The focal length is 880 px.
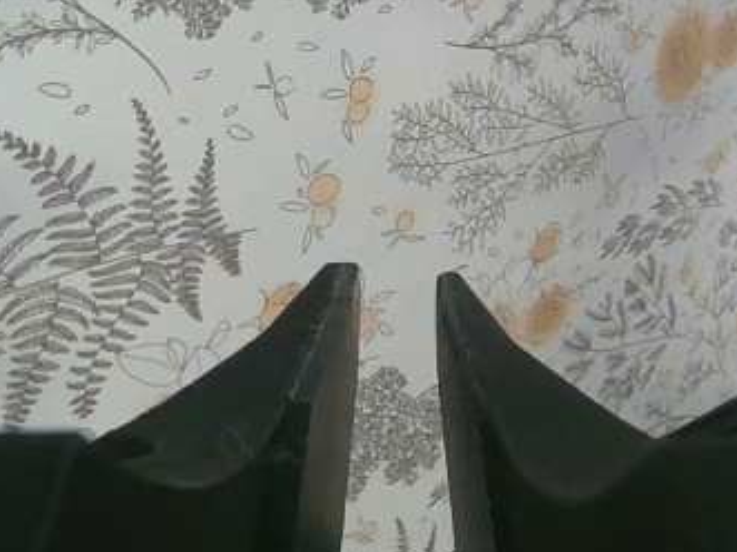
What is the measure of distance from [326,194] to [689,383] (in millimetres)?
327

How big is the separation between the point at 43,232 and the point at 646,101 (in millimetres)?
281

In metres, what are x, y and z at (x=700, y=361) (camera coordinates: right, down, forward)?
(0.203, 0.052, 0.535)

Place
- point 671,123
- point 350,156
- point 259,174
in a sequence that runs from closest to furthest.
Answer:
point 259,174
point 350,156
point 671,123

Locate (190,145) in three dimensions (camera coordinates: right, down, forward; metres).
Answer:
(-0.054, -0.040, 0.264)

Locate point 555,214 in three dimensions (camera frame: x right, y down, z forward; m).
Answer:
(0.084, -0.028, 0.391)

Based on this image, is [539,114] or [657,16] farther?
[657,16]

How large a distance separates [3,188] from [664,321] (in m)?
0.370

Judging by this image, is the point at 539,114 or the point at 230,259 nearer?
the point at 230,259

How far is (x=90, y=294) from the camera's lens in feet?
0.862

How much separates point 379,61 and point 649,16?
15.6cm

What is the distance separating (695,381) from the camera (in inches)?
21.28

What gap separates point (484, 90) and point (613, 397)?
0.725 feet

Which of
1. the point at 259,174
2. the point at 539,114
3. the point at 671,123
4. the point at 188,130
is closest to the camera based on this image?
the point at 188,130

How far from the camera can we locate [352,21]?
0.284m

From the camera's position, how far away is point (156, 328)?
0.282 metres

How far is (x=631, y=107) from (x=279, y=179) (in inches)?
7.62

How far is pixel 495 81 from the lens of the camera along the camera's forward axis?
1.100 feet

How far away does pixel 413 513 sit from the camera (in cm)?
40.3

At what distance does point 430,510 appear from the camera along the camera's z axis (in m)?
0.412

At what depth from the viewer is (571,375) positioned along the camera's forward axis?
0.447 metres

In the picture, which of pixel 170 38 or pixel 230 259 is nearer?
pixel 170 38

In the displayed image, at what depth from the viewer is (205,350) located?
0.297 metres
